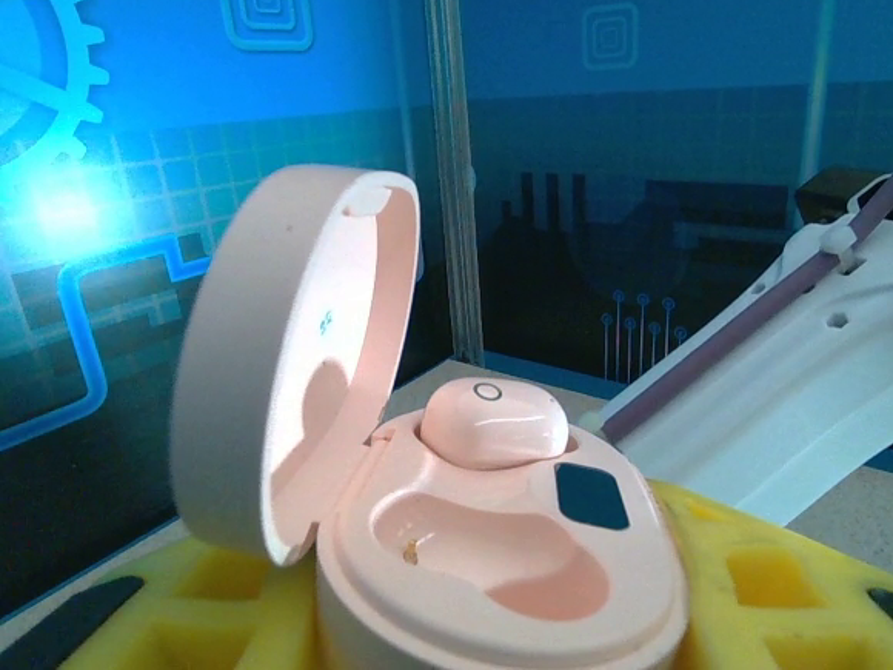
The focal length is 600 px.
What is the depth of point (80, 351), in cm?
57.1
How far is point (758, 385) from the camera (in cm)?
17.2
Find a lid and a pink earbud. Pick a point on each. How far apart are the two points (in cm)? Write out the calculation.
Lid: at (316, 376), depth ~ 7.9 cm
Pink earbud: at (484, 424), depth ~ 8.0 cm
Offset in the image plane ~ 2.3 cm
Depth offset = 8.0 - 7.9 = 0.1 cm
Total distance = sqrt(offset in the image plane**2 + depth offset**2) = sqrt(2.3**2 + 0.1**2) = 2.3 cm
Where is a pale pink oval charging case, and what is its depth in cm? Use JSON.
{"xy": [542, 562], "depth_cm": 6.3}
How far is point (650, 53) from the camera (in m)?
0.730
